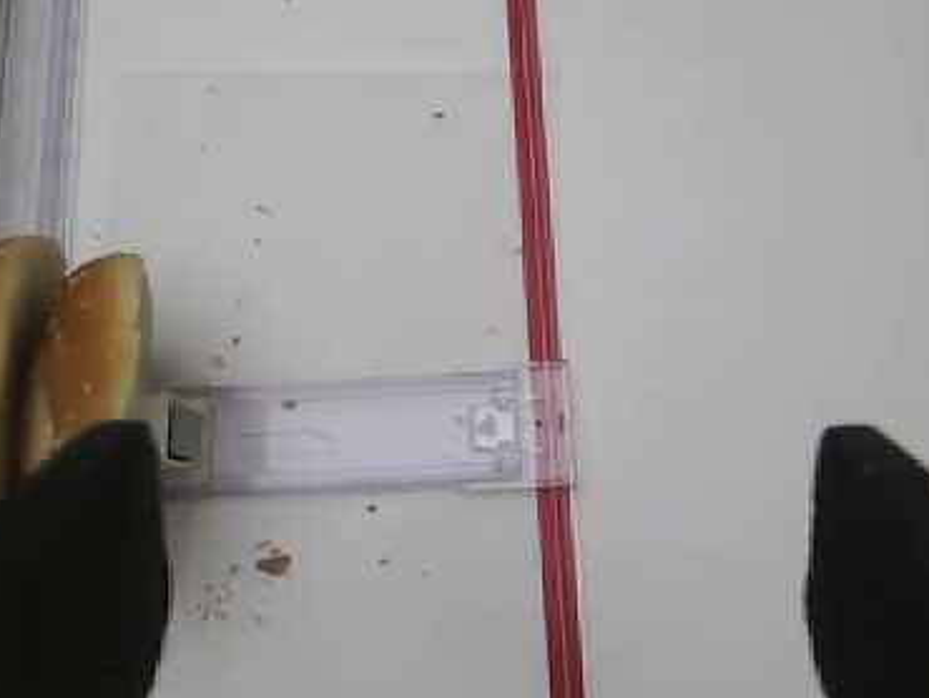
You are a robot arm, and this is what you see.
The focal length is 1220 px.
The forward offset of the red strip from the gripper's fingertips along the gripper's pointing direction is 210 millimeters.
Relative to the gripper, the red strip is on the right.
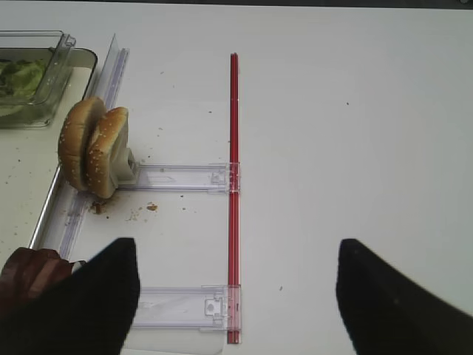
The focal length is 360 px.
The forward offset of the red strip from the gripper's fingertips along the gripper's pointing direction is 246 millimeters.
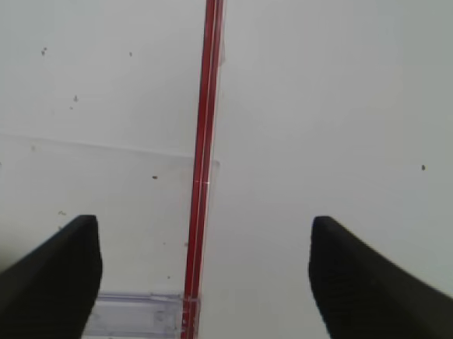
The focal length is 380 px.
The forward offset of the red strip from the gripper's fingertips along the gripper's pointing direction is 151 millimeters.
